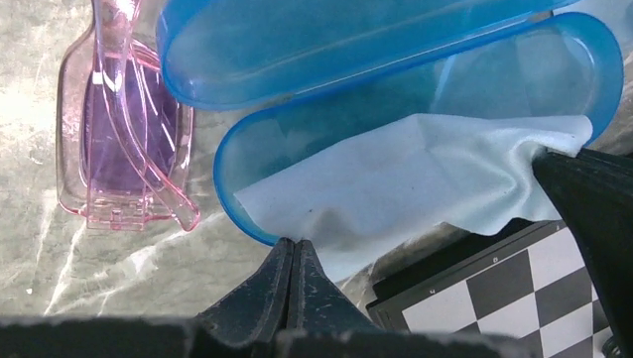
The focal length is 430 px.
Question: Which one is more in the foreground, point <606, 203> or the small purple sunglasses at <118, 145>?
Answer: Point <606, 203>

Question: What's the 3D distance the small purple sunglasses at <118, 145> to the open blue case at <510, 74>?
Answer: 163 mm

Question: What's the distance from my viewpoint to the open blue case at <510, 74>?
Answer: 186 mm

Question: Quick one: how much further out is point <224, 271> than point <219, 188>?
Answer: 29 mm

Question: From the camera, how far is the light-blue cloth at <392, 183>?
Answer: 158 mm

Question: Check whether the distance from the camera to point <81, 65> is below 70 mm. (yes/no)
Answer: No

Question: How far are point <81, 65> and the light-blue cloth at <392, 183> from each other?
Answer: 115 mm

